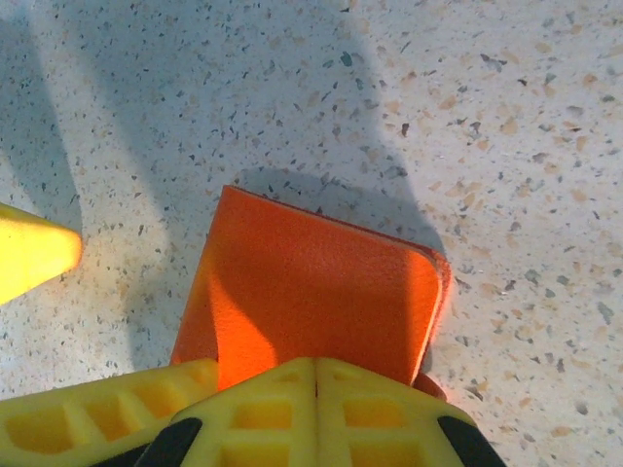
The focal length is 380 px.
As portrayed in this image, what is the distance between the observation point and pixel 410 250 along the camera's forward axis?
8.6 centimetres

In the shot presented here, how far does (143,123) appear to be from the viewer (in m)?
0.151

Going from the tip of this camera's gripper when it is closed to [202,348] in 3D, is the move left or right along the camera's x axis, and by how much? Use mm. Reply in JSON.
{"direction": "left", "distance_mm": 34}

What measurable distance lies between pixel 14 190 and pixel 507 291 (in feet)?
0.737

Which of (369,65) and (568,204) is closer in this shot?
(568,204)

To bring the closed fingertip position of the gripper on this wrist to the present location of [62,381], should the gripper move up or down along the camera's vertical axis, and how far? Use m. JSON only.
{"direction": "down", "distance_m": 0.027}

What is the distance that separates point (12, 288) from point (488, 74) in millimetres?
178

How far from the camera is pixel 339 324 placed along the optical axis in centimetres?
9.4

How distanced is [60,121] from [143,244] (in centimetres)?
8.5

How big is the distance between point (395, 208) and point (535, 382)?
0.052 metres

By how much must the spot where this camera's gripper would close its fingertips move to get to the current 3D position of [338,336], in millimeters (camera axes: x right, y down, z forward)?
(5, -10, 1)

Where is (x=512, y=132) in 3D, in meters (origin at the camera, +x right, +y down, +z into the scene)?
(0.048, -0.025, 0.091)

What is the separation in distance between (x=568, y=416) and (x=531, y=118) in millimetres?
68

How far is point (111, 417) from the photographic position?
0.074m

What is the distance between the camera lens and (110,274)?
0.152 meters

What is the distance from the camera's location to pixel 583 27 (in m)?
0.086

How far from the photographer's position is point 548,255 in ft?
0.280

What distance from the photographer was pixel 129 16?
0.528 feet

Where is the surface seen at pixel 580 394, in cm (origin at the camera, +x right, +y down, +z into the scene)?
(5.7, 3.4, 8.1)

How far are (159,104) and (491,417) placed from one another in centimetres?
15.1

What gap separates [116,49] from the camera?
6.43 inches

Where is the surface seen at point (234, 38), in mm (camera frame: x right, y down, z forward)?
(-28, -70, 133)

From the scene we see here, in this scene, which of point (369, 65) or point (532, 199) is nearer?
point (532, 199)

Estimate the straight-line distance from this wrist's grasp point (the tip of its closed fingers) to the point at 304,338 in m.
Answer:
0.011
